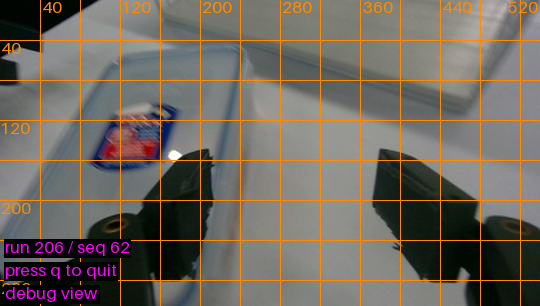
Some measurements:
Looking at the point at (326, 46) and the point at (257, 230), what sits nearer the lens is the point at (257, 230).
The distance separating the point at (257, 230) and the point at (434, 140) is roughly 16 centimeters.
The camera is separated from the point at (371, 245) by 19 centimeters.
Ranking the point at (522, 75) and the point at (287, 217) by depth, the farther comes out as the point at (522, 75).
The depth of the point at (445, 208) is 7 centimeters.
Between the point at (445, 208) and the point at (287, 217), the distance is 15 centimeters.
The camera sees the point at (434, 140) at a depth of 23 centimeters.
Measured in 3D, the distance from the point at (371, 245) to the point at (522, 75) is 22 centimeters.
